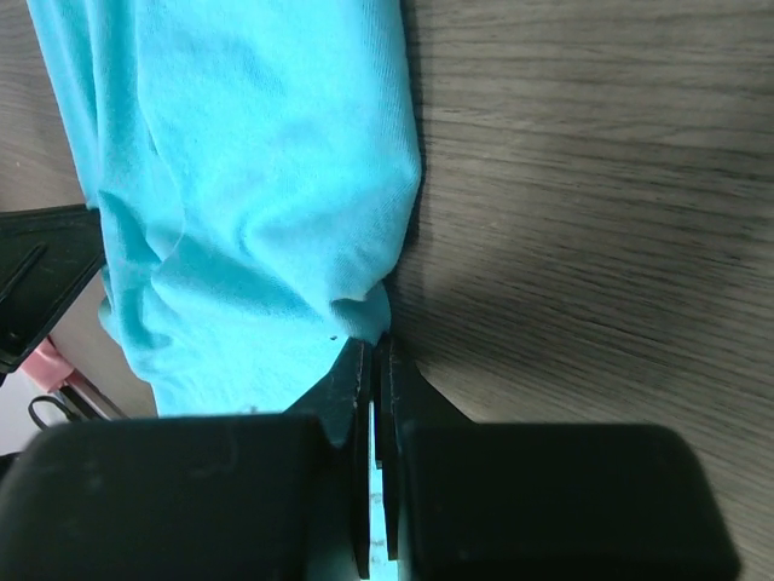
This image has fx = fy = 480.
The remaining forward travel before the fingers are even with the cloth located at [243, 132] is 1.8 in.
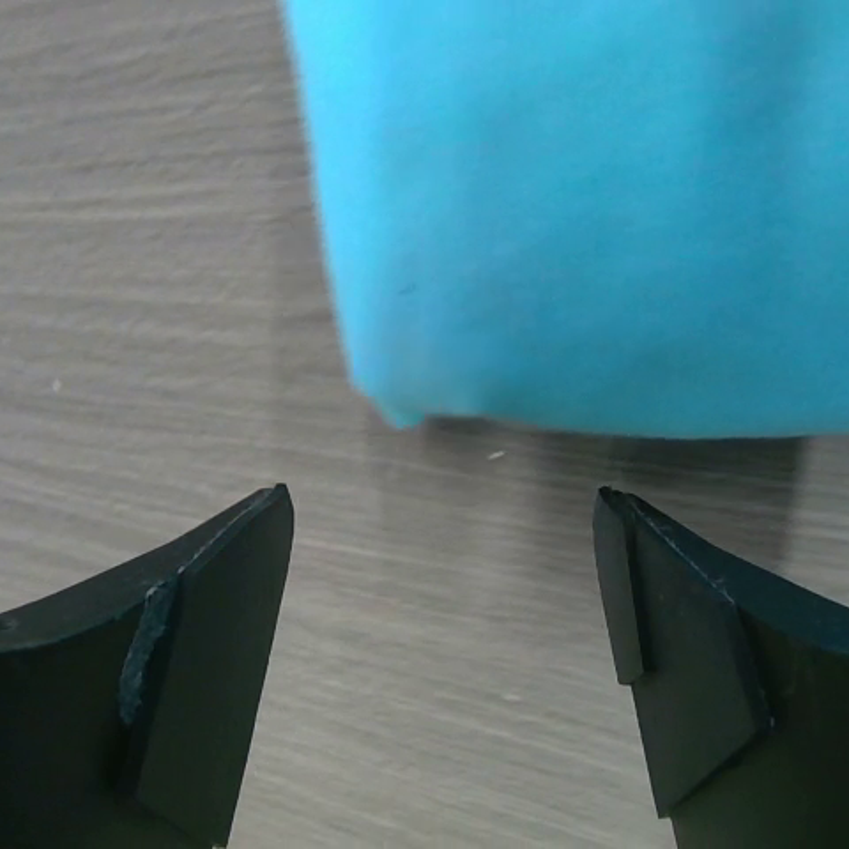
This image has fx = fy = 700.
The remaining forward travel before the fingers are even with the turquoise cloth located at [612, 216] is 0.7 in.
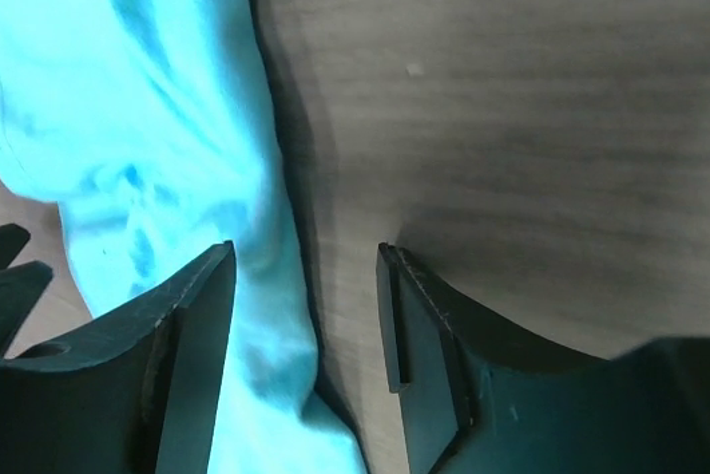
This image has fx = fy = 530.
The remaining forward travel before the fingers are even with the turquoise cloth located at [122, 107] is 2.3 in.
